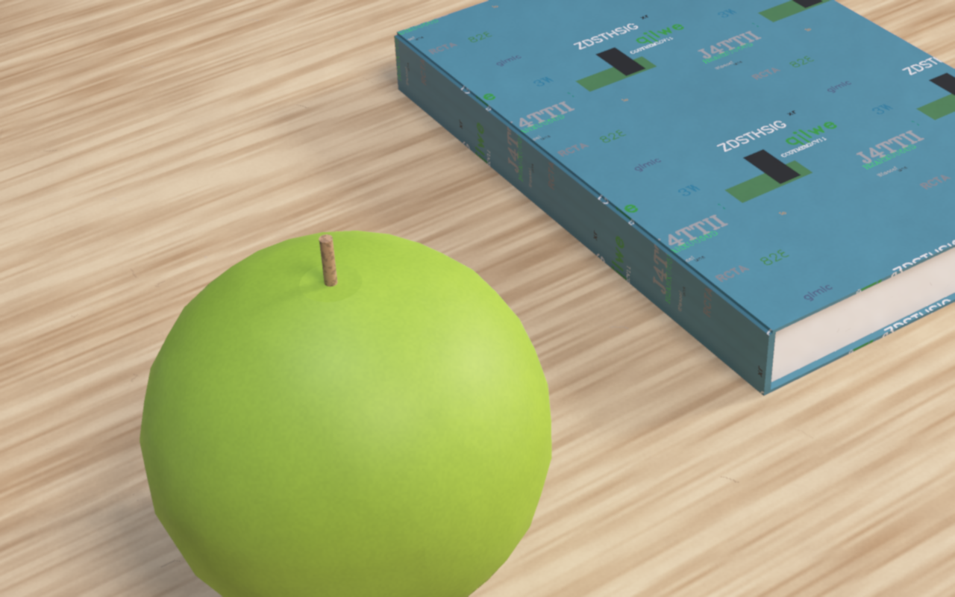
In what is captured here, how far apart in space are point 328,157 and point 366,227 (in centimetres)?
3.7

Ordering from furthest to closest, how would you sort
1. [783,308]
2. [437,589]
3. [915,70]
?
[915,70]
[783,308]
[437,589]

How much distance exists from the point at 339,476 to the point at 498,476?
0.102 feet

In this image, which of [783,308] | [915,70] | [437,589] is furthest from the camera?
[915,70]

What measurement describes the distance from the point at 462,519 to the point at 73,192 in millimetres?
213

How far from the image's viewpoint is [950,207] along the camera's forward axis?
41.9 centimetres

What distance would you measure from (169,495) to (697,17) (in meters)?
0.253

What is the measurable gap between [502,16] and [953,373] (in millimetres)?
180

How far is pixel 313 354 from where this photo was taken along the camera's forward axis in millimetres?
301

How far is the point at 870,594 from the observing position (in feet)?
1.139

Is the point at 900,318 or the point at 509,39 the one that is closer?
the point at 900,318

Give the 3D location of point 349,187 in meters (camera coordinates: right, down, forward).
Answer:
(-0.036, -0.031, 0.471)

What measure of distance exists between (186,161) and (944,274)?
213 mm

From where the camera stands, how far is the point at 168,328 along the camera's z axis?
1.393ft

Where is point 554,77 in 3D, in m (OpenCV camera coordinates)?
(0.022, -0.062, 0.475)

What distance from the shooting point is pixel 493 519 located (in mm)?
312

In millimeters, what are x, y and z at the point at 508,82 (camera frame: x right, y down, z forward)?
(9, -61, 474)

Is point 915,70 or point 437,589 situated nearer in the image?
point 437,589

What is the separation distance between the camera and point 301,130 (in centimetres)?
49.5

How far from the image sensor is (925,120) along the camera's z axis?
45.0 cm

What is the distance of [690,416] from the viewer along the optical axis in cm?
39.1

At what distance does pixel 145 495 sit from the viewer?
14.88 inches

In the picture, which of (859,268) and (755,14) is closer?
(859,268)
